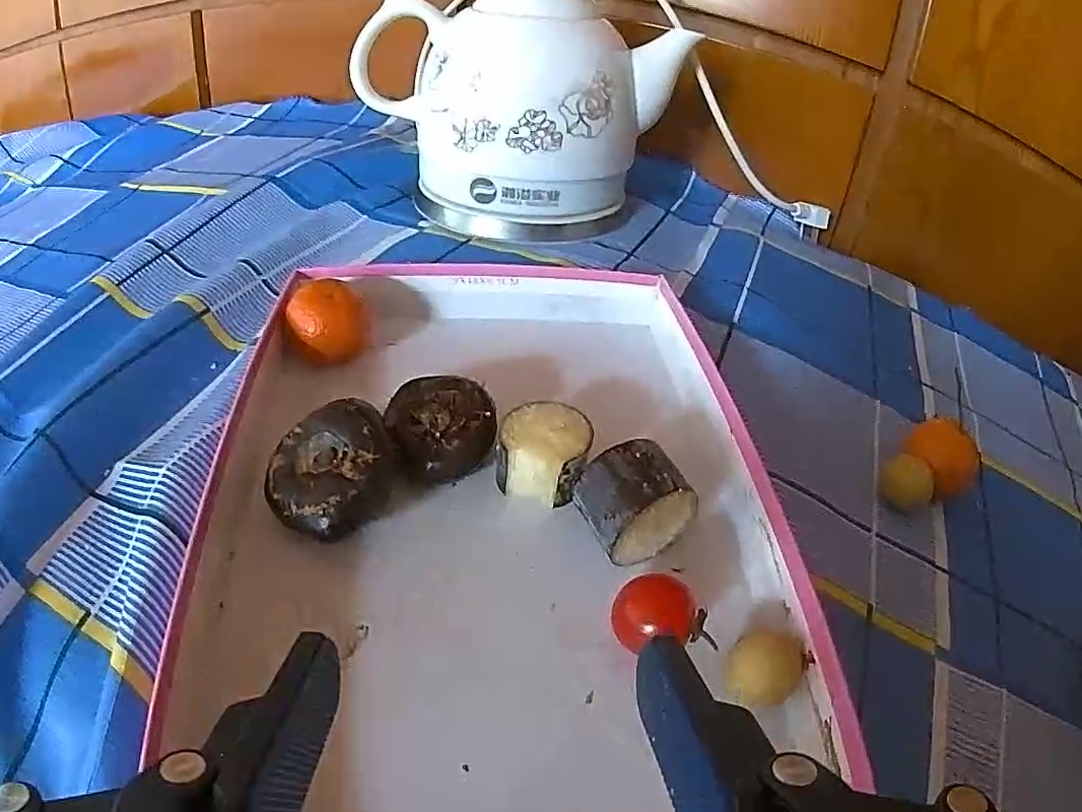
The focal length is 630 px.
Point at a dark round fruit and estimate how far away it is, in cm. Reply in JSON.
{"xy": [442, 420], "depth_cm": 22.1}
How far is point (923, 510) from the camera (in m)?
0.247
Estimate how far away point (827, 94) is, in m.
0.379
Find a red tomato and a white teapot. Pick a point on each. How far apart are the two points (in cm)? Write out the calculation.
Red tomato: at (651, 604), depth ~ 17.5 cm
White teapot: at (532, 105), depth ~ 31.6 cm
Difference across the image ~ 25.5 cm
Depth difference = 31.6 - 17.5 = 14.1 cm
Distance = sqrt(difference across the image**2 + depth difference**2) = sqrt(25.5**2 + 14.1**2) = 29.1 cm
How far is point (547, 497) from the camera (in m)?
0.222
